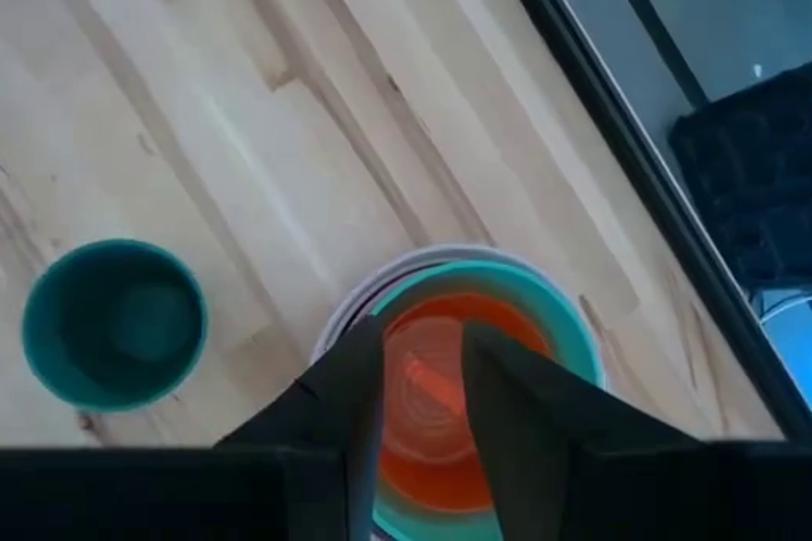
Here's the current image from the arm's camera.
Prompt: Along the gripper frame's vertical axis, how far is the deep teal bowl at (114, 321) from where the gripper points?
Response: down 3.9 inches

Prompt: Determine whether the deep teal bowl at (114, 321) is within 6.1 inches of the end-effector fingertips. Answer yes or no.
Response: no

